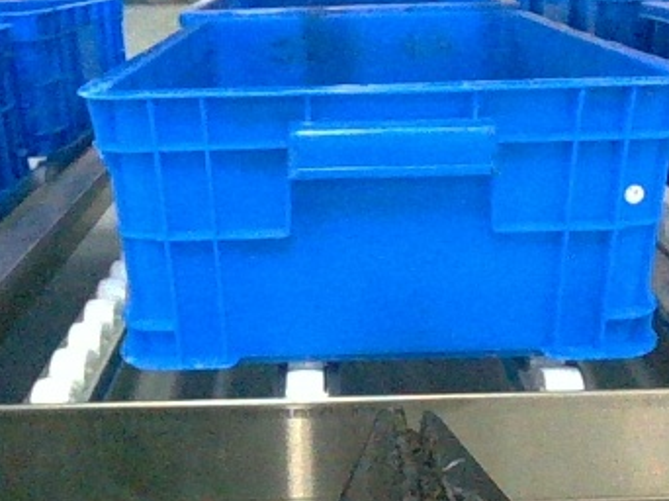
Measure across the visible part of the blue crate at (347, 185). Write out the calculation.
True size ≈ 28.9 cm
Opposite edges: (117, 192), (664, 177)
Size in the image = √((664 - 117)² + (192 - 177)²) = 547 px
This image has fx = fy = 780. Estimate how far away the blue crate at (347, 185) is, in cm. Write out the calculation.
Distance from the camera = focal length × true size / size in the image = 780 × 28.9 / 547 = 41.2 cm
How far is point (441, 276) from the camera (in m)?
0.430
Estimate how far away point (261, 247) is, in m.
0.422
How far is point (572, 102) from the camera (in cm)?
39.0
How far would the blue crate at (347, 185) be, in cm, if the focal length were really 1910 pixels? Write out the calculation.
Distance from the camera = focal length × true size / size in the image = 1910 × 28.9 / 547 = 100.9 cm
